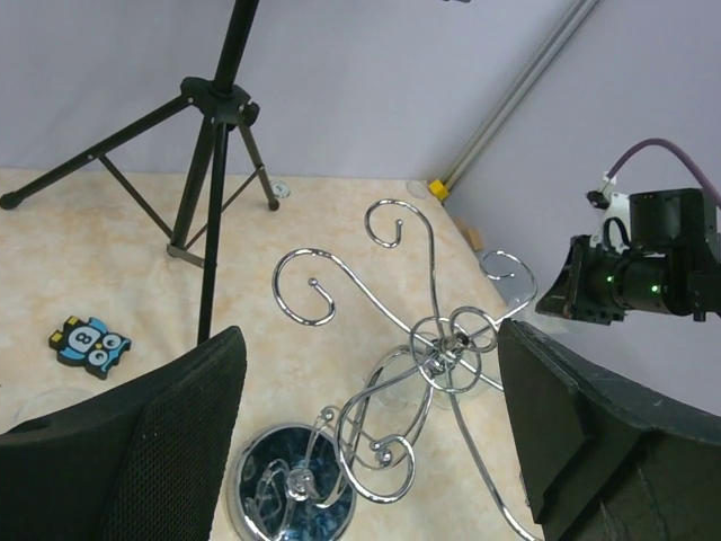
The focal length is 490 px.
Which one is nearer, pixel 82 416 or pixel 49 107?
pixel 82 416

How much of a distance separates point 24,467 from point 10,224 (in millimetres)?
668

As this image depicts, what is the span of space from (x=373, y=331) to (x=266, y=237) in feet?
0.73

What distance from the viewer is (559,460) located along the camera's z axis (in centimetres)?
10.0

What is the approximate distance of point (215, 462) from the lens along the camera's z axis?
0.381 ft

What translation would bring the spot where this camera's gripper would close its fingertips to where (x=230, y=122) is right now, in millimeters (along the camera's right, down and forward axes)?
(-131, -163, 325)

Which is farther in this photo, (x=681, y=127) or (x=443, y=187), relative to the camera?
(x=443, y=187)

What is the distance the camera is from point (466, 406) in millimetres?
733

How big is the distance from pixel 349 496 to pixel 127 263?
1.312 feet

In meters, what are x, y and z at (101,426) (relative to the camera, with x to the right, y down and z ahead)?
(-0.039, 0.023, 0.074)

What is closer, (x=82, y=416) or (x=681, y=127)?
(x=82, y=416)

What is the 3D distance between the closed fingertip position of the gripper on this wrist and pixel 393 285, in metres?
0.68

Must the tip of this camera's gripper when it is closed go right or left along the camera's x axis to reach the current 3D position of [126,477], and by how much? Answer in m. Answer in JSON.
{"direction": "left", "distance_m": 0.042}

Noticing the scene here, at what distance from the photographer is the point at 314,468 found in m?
0.56

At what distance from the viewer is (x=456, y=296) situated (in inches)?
34.57

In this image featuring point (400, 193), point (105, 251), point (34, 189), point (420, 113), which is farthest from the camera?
point (400, 193)

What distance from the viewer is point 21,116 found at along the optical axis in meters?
0.60

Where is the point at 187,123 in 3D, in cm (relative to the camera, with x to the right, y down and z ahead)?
(-24.7, -21.0, 70.2)

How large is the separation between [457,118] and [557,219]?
272 mm

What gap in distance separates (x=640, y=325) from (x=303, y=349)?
56.5 cm

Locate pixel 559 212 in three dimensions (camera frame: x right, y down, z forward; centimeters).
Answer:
(37.4, -10.9, 90.0)

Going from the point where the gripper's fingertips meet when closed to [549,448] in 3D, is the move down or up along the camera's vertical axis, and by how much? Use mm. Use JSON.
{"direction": "down", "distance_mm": 20}

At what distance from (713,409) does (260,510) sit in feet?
2.24

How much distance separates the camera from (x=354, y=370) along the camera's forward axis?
685mm

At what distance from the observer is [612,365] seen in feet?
2.77

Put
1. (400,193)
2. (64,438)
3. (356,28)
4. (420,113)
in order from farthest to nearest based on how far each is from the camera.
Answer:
(400,193) > (420,113) > (356,28) > (64,438)

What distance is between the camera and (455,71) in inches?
33.02
